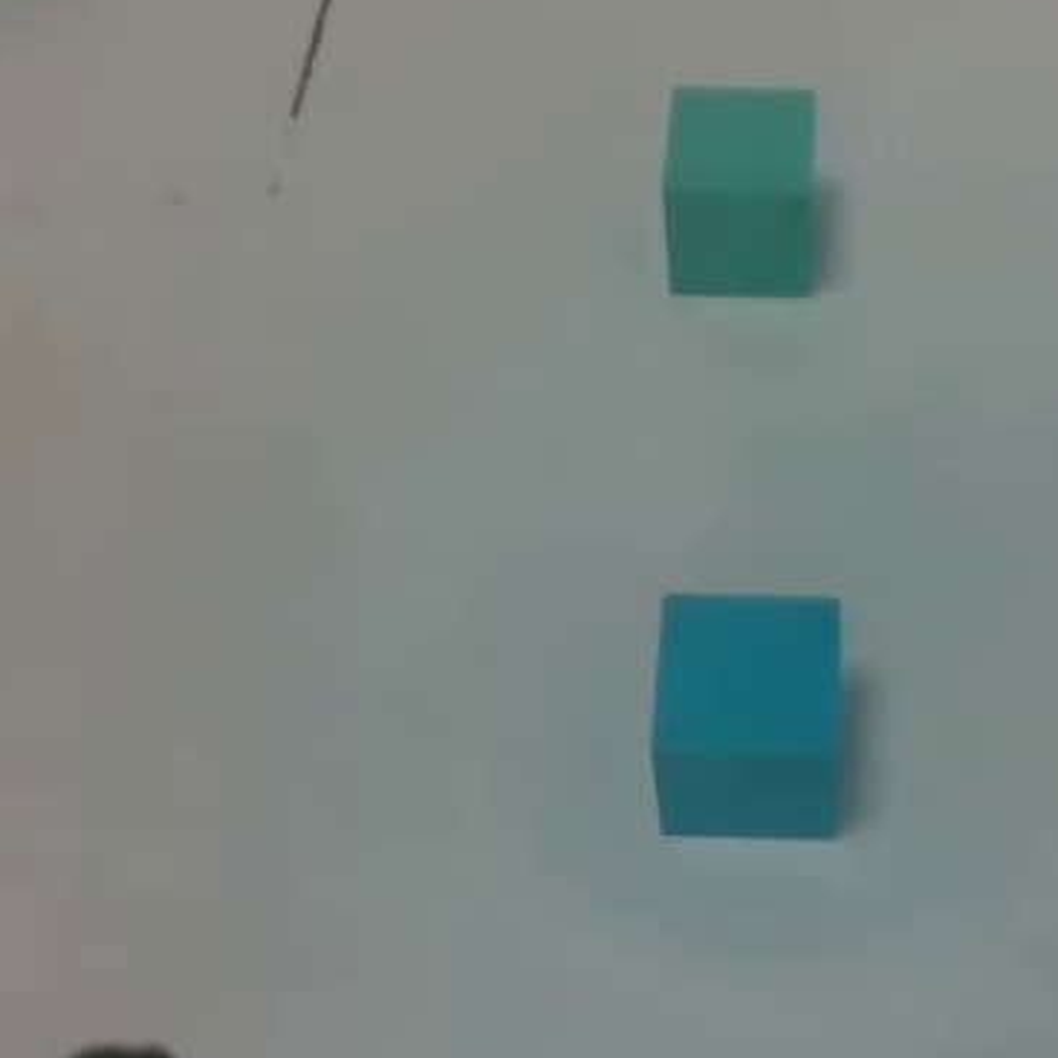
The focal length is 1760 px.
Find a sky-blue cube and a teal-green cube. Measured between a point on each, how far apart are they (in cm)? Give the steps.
Sky-blue cube: at (750, 715), depth ≈ 37.5 cm
Teal-green cube: at (741, 189), depth ≈ 47.5 cm
Gap across the image ≈ 13.9 cm
Depth gap = 47.5 - 37.5 = 10.0 cm
Distance = sqrt(gap across the image^2 + depth gap^2) = sqrt(13.9^2 + 10.0^2) = 17.1 cm
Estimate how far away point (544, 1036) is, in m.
0.376
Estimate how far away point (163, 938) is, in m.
0.389
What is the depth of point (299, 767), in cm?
41.5
